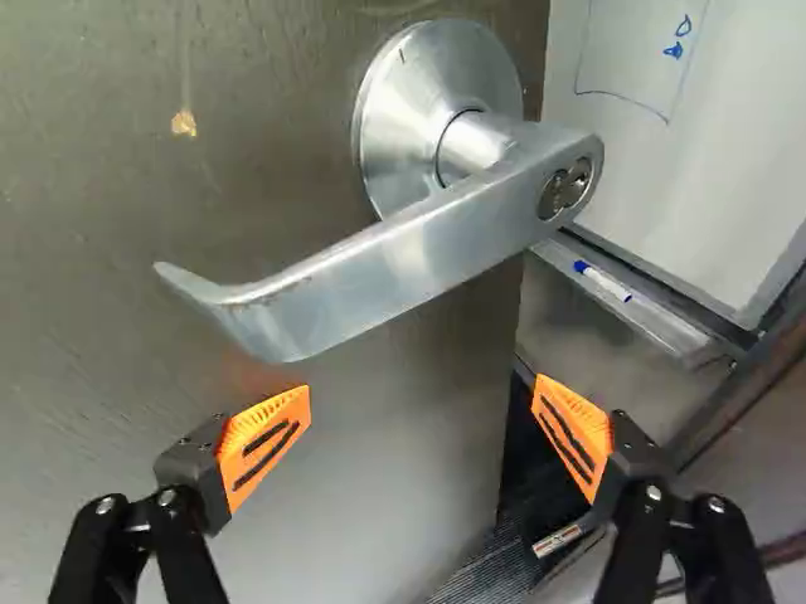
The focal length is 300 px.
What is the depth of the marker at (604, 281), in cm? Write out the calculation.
Actual span ≈ 12.0 cm
Endpoints: (574, 262), (630, 298)
Apparent span = √((630 - 574)² + (298 - 262)²) = 67 px
Depth = focal length · actual span / apparent span = 300 · 12.0 / 67 = 53.7 cm
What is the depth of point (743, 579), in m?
0.075
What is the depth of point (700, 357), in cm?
40.2
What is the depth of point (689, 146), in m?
0.374
